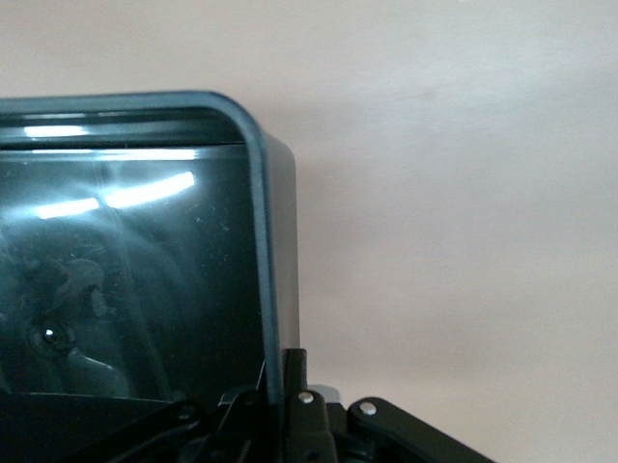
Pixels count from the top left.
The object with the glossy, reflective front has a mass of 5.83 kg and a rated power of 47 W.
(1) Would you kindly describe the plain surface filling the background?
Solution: A smooth, pale beige surface
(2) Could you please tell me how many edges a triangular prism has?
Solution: Nine
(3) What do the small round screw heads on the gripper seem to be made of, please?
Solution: Metal
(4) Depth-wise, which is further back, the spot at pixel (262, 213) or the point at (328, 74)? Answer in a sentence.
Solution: In terms of distance to the camera, between the spot at pixel (262, 213) and the point at (328, 74) the larger belongs to the point at (328, 74).
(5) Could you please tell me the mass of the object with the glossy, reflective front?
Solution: 5.83 kg
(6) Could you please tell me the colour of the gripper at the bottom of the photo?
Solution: Black
